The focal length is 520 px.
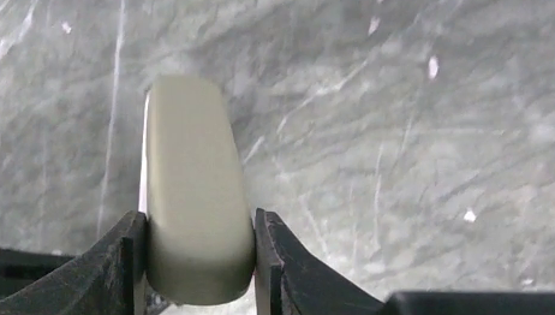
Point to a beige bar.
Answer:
(192, 176)

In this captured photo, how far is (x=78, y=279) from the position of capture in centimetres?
9.0

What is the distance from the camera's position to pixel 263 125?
0.256 meters

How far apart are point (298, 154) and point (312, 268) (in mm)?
158

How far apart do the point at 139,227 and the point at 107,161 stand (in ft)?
0.529

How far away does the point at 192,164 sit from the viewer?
0.144 meters

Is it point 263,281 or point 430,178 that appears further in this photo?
point 430,178

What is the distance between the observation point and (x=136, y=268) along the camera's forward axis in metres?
0.122

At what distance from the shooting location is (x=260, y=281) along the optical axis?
0.126 meters

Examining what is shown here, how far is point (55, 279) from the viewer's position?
9.1 centimetres

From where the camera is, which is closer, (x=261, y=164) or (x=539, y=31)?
(x=539, y=31)

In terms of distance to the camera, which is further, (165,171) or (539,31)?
(539,31)

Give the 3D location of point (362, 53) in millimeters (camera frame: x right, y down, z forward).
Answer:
(37, -47, 241)

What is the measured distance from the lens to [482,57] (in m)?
0.231

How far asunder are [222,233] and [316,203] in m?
0.128

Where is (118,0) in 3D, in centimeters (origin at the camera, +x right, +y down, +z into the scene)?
(-8.3, -8.2, 26.4)

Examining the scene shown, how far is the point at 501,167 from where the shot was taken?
23.5 cm
